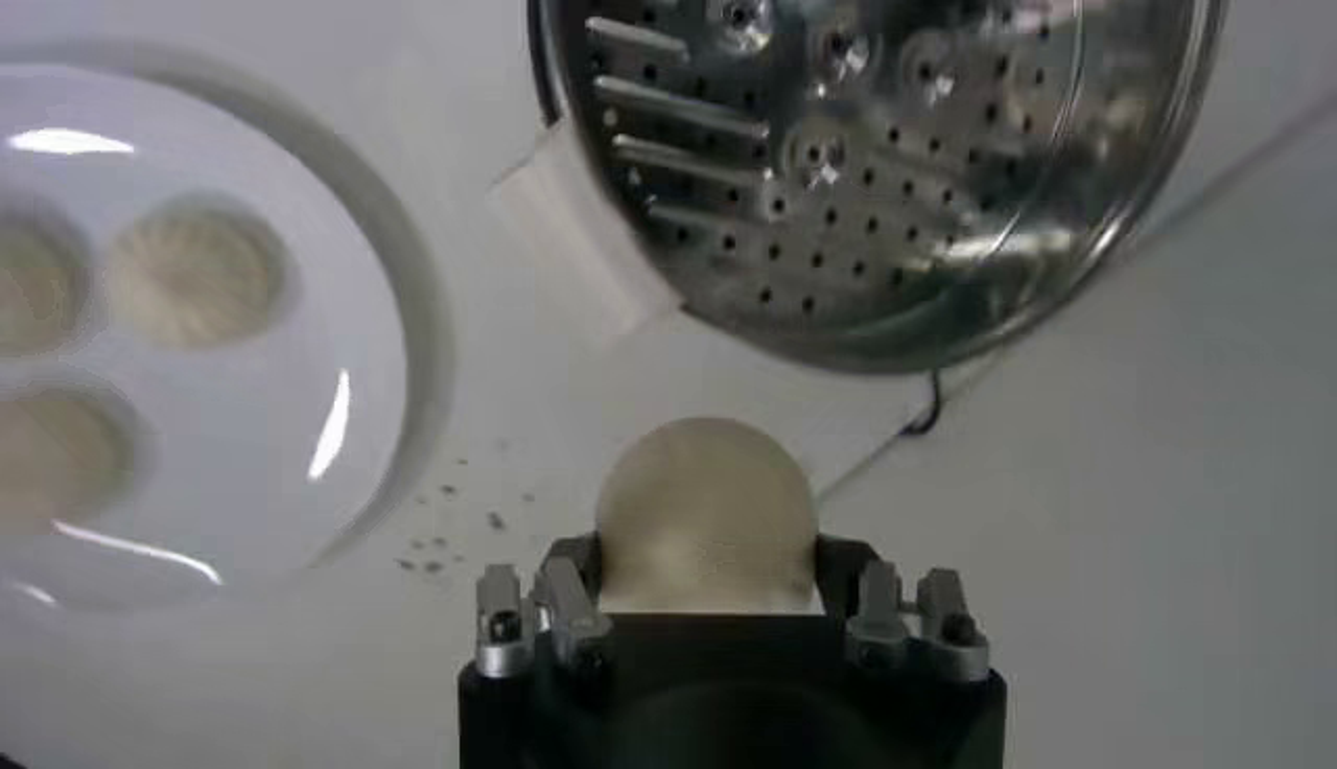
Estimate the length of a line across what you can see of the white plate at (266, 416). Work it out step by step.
Real size ≈ 30.4 cm
Edge pixels: (203, 103), (203, 594)
Apparent size = 594 − 103 = 491 px
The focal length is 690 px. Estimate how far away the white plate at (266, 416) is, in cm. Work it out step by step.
Depth = focal length × real size ÷ apparent size = 690 × 30.4 ÷ 491 = 42.7 cm
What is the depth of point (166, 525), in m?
0.436
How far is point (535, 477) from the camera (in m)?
0.495
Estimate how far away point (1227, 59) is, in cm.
56.0
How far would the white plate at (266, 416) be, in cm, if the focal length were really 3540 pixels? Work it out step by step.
Depth = focal length × real size ÷ apparent size = 3540 × 30.4 ÷ 491 = 219.2 cm
